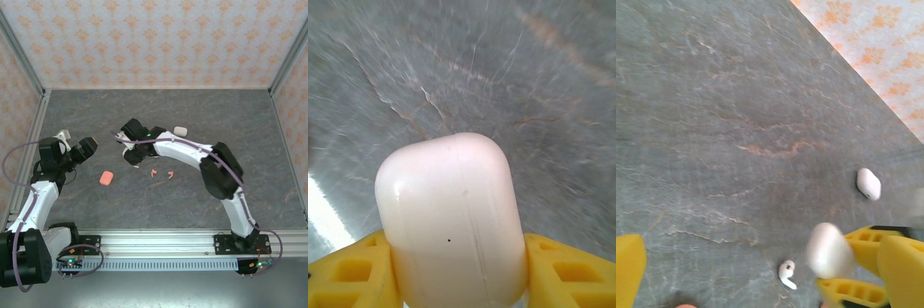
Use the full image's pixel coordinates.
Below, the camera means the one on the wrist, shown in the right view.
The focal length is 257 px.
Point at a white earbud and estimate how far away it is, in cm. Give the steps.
Position in the image: (786, 273)
Opposite edges: (785, 260), (788, 286)
Apparent size = sqrt((788 - 785)^2 + (286 - 260)^2) = 26 px
True size ≈ 2.8 cm
Depth = focal length * true size / apparent size = 257 * 2.8 / 26 = 27.7 cm
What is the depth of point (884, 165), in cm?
55.6
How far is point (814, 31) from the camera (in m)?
0.488
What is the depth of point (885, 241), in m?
0.090
